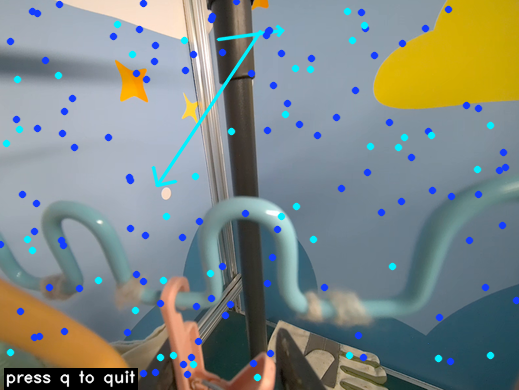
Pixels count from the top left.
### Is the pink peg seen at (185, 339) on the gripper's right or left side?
left

